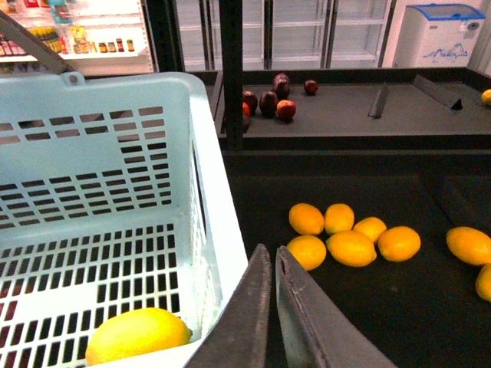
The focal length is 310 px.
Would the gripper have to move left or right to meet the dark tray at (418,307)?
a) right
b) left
a

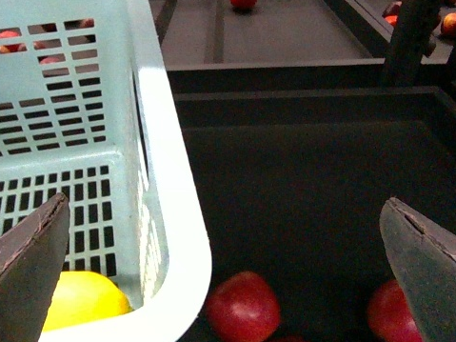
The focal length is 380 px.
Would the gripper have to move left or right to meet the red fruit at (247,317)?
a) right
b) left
a

